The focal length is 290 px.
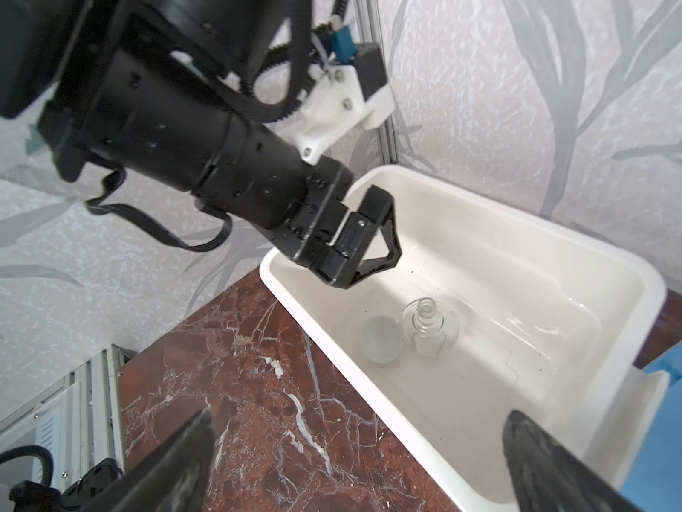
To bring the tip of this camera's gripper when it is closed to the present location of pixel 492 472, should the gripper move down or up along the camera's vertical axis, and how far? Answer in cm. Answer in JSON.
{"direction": "down", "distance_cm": 16.8}

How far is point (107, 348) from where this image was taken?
586 millimetres

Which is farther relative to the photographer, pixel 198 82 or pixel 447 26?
pixel 447 26

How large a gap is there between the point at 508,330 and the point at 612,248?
18.0 cm

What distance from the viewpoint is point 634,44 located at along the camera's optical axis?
1.005ft

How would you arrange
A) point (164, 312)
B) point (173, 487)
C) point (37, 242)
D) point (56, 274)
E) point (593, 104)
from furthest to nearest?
1. point (164, 312)
2. point (56, 274)
3. point (37, 242)
4. point (593, 104)
5. point (173, 487)

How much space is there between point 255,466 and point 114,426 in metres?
0.26

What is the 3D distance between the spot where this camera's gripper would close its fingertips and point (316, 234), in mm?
113

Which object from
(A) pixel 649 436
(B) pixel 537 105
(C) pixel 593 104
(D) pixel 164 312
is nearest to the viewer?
(A) pixel 649 436

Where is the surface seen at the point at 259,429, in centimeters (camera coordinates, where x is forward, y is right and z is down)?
(40.6, -11.3, 22.6)

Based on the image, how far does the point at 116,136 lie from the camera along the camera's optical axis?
0.424 feet

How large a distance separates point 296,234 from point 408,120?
565 mm

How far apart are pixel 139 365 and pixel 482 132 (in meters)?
0.74

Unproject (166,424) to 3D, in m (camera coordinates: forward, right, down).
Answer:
(0.449, -0.265, 0.240)

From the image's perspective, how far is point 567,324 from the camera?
30.6 centimetres

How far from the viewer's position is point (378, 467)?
13.27 inches

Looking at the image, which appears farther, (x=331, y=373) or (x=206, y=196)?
(x=331, y=373)

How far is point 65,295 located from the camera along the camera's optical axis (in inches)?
20.03

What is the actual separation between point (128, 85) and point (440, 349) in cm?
40.1

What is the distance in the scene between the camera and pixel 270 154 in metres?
0.17

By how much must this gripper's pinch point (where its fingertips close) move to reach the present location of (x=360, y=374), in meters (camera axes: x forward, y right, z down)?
(0.141, 0.013, 0.040)

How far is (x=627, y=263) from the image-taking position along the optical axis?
0.23 m

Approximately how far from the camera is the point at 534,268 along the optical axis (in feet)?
0.99

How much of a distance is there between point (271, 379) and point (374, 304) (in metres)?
0.19

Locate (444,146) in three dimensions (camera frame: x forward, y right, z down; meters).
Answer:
(0.605, 0.221, -0.219)

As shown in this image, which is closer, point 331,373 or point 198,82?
point 198,82

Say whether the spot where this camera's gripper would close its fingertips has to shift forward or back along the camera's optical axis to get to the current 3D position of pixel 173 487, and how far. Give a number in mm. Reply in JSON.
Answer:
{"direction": "back", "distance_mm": 18}
